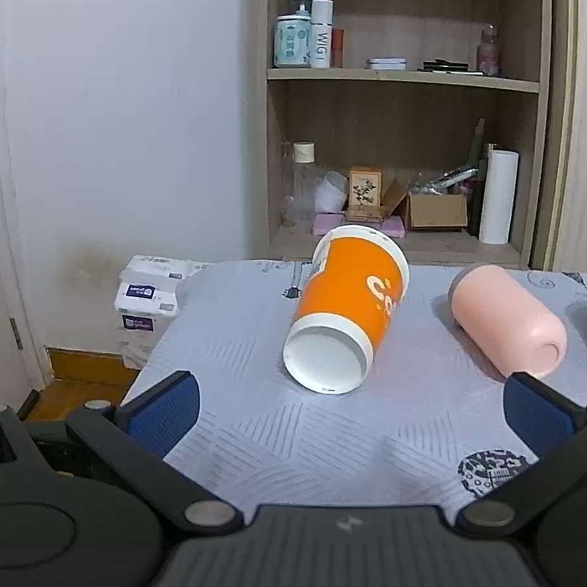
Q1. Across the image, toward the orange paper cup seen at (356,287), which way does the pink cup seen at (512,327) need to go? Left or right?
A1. Left

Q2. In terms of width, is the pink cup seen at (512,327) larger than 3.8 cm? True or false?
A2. True

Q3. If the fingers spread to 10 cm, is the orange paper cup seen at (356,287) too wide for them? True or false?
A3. False

